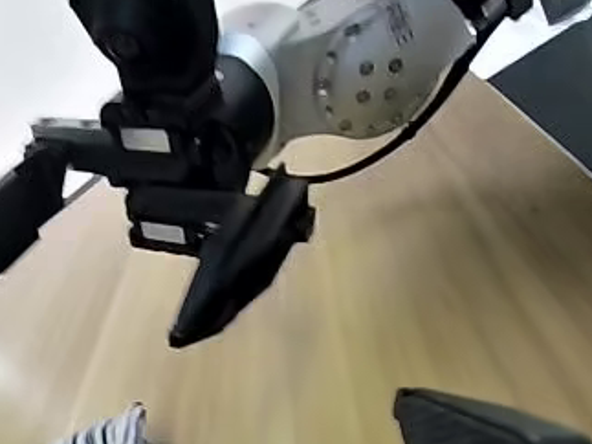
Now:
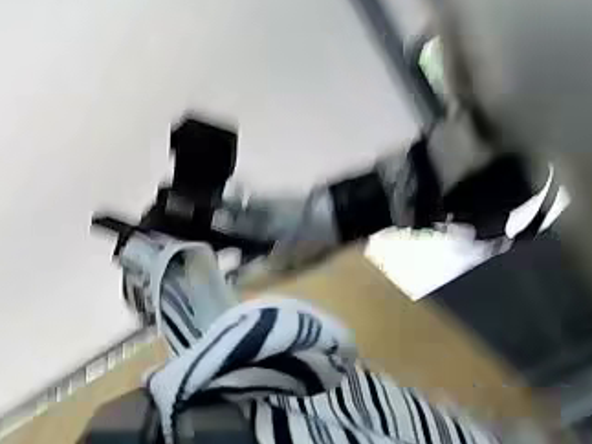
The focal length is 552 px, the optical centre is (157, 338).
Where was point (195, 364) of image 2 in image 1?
moved
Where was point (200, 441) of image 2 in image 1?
on the gripper
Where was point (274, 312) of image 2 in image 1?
moved
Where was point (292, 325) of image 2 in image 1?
moved
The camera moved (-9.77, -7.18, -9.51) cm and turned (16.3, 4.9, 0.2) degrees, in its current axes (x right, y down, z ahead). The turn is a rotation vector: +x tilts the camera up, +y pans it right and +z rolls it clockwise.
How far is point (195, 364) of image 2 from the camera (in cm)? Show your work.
Same point in image 1: it moved, so can't triangulate
Depth by eye ≈ 9.3 cm
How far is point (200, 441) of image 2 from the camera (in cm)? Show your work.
Same point in image 1: it moves with the camera, so can't triangulate
Depth by eye ≈ 7.5 cm
